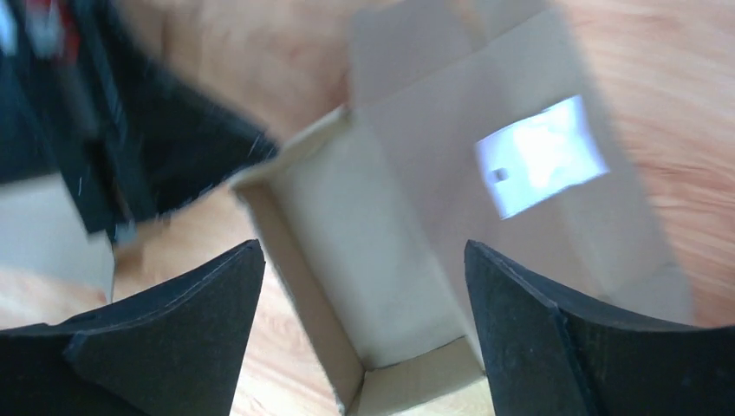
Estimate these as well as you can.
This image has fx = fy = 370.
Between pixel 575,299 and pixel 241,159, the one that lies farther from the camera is pixel 241,159.
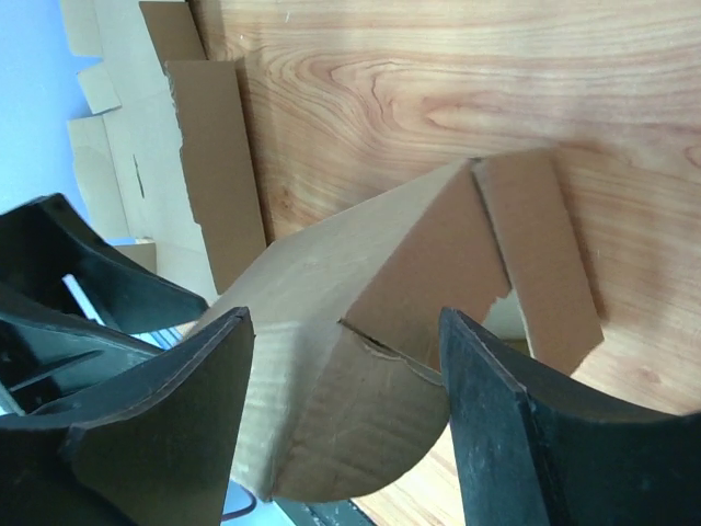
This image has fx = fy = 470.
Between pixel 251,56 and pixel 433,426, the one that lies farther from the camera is pixel 251,56.
